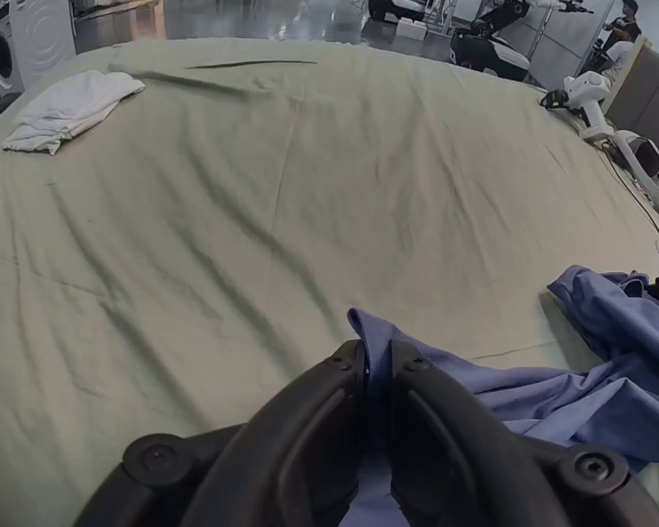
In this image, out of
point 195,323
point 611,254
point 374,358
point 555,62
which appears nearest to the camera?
point 374,358

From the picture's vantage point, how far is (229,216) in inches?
10.77

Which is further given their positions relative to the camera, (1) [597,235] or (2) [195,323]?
(1) [597,235]

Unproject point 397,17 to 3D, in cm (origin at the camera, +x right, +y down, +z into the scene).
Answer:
(67.2, -283.3, 253.0)

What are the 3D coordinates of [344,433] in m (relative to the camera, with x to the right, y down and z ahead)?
(0.003, 0.054, 0.085)

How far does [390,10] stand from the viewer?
2.499 metres

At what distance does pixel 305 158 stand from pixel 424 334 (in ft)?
0.765

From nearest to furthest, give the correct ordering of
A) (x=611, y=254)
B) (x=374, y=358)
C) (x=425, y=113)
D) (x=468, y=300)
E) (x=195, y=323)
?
(x=374, y=358), (x=195, y=323), (x=468, y=300), (x=611, y=254), (x=425, y=113)

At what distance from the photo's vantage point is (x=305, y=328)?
0.730 feet

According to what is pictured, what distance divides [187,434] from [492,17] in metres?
2.850

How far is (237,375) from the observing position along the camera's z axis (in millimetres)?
198

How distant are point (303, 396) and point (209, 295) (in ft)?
0.573

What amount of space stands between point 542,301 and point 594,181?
0.387 meters

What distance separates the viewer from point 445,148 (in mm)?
376

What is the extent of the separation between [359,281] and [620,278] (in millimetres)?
301

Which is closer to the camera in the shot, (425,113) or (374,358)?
(374,358)

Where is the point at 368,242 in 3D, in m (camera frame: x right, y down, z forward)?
(0.036, -0.019, 0.271)

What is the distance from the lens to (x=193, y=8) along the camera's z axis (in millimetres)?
2798

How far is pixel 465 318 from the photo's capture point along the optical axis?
0.770 ft

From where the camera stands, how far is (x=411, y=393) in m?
0.078

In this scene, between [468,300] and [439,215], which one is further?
[439,215]

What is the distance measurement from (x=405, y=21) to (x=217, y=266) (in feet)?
11.148

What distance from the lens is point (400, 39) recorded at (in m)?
2.326
